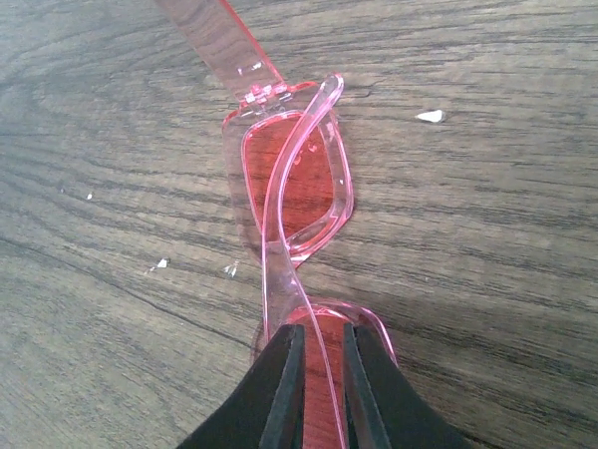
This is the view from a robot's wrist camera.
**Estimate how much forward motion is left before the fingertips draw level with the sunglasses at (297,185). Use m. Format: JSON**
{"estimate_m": 0.064}

